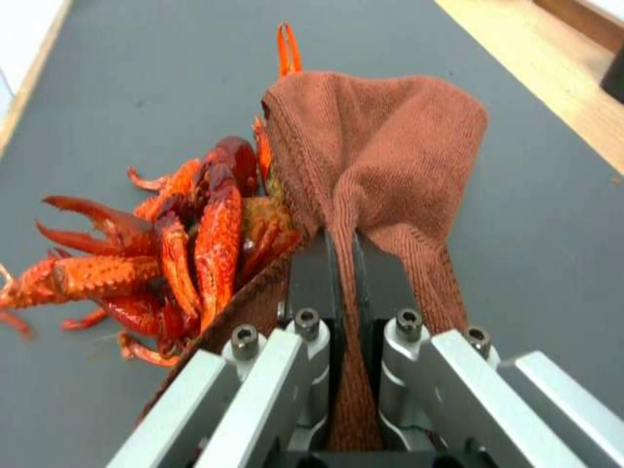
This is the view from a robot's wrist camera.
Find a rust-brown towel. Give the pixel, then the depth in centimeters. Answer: (377, 149), 16.4 centimetres
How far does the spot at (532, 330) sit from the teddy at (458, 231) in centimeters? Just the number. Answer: not in this picture
